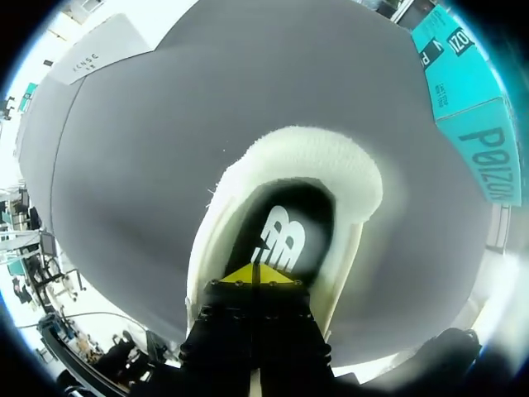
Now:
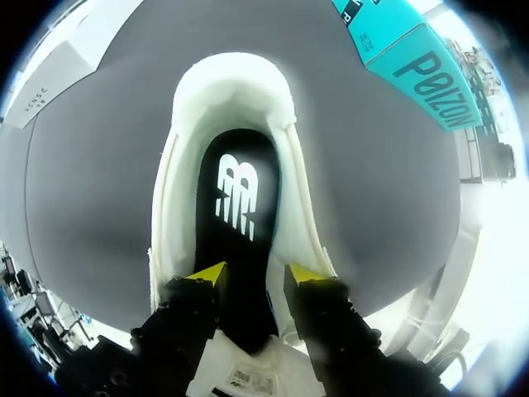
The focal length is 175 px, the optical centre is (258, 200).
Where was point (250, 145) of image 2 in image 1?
[309, 205]
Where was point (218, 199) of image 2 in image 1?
[257, 248]
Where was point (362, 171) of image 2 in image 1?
[402, 239]
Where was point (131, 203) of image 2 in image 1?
[165, 209]
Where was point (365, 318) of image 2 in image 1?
[349, 366]
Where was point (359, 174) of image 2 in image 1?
[398, 241]
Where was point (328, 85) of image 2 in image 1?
[398, 138]
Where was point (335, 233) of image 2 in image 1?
[355, 292]
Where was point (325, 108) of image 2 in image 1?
[389, 165]
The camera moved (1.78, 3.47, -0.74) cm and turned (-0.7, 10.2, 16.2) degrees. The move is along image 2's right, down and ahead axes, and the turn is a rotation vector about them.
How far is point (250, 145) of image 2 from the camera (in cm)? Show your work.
Match in image 1: (309, 205)
Lens distortion: small
Without the rotation = (309, 205) rotated by (0.7, -10.2, -16.2) degrees = (276, 193)
Disparity in y = 193 - 145 = 48 px
Pixels from centre = 193 - 200 = -7 px
Depth = (focal length * move down - pixels from centre * move ahead) / disparity = (175 * 3.47 - (-7) * (-0.74)) / 48 = (607.25 - 5.18) / 48 = 602.07 / 48 = 12.5 cm
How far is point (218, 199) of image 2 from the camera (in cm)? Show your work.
Match in image 1: (257, 248)
Lens distortion: small
Without the rotation = (257, 248) rotated by (0.7, -10.2, -16.2) degrees = (239, 249)
Disparity in y = 249 - 199 = 50 px
Pixels from centre = 249 - 200 = 49 px
Depth = (focal length * move down - pixels from centre * move ahead) / disparity = (175 * 3.47 - 49 * (-0.74)) / 50 = (607.25 - (-36.26)) / 50 = 643.51 / 50 = 12.9 cm
